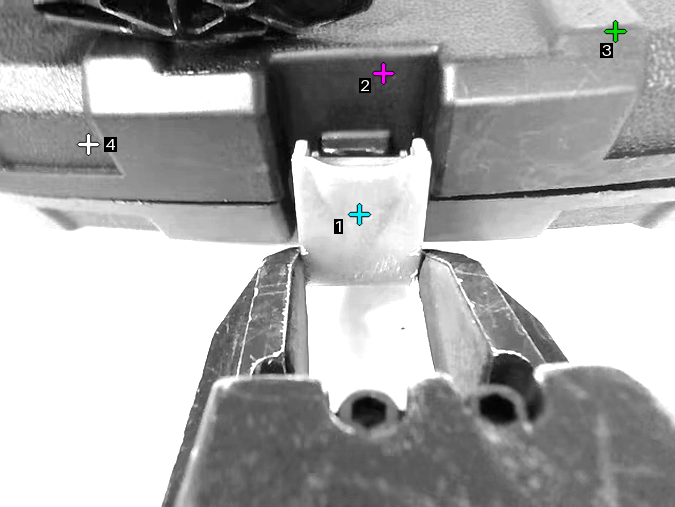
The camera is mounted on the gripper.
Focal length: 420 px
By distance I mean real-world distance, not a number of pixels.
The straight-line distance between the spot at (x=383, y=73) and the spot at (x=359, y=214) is 2.8 cm.
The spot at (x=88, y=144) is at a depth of 8.4 cm.
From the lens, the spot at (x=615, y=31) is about 7.4 cm away.
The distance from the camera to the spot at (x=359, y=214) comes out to 8.9 cm.
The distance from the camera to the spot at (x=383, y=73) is 7.8 cm.
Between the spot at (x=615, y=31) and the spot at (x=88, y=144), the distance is 10.4 cm.
